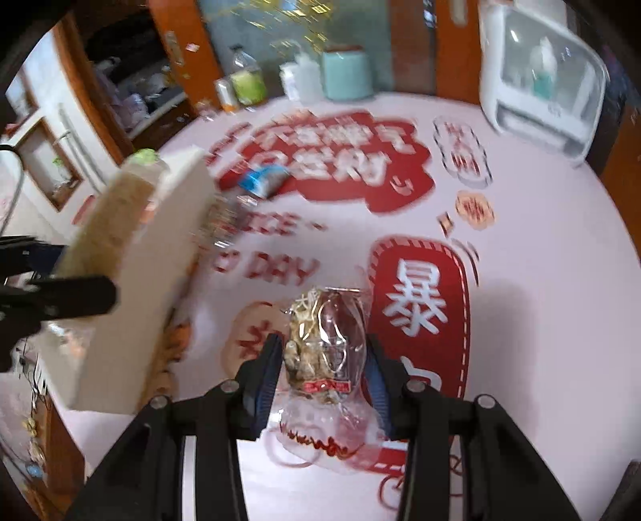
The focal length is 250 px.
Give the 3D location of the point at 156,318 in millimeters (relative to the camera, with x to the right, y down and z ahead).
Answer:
(-169, 44, 207)

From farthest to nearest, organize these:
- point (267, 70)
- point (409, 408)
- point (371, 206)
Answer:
point (267, 70)
point (371, 206)
point (409, 408)

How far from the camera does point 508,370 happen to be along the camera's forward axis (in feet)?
0.484

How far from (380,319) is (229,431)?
0.155 metres

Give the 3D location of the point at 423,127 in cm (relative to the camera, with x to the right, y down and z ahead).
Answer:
(18.0, -26.2, 35.0)

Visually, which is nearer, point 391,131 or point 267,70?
point 391,131

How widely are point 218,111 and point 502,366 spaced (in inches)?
33.78

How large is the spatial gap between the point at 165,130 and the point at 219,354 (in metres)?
1.611

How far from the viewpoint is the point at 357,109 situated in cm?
41.8

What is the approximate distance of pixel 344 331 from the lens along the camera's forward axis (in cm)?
9.8

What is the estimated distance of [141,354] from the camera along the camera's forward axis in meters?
0.185

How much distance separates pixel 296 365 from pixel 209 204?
0.795ft

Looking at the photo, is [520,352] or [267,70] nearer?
[520,352]

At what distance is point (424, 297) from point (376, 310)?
0.044 meters

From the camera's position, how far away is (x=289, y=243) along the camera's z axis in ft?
0.820

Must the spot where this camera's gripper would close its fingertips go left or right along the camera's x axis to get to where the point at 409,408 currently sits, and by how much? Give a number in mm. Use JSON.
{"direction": "right", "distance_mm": 28}

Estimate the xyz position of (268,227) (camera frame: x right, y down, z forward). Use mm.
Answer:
(-59, -54, 267)

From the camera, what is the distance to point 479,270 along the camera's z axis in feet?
0.652

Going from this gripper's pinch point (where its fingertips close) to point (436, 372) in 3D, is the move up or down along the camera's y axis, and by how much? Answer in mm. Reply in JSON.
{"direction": "down", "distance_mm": 37}

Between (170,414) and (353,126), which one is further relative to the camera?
(353,126)

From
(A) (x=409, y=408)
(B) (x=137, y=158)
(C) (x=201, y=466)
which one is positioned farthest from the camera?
(B) (x=137, y=158)

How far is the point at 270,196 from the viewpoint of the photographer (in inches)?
11.66

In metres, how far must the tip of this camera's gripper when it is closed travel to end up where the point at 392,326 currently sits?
0.081

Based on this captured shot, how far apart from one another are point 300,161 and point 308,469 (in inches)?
14.36

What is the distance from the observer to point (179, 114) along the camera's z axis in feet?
3.819

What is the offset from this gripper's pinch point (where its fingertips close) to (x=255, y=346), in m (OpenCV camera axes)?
(-0.057, 0.024, 0.068)

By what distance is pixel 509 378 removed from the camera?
144 millimetres
